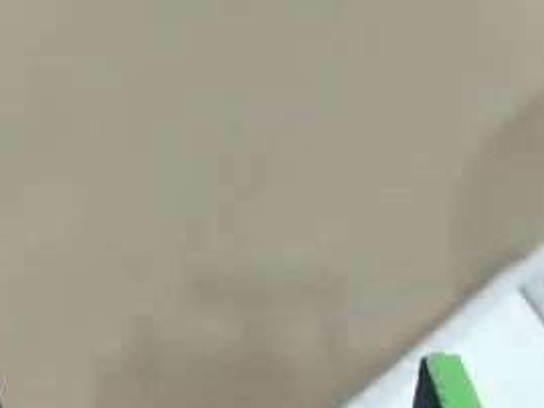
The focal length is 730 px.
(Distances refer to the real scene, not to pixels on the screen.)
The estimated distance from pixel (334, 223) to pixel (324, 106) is 6.9 cm.
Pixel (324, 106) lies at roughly 42.6 cm from the camera.
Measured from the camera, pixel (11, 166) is 41.2 cm away.
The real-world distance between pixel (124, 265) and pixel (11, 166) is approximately 9.0 cm.
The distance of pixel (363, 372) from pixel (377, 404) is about 2.1 cm.
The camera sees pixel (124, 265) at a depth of 40.9 cm.
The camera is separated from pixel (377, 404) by 39.6 cm.
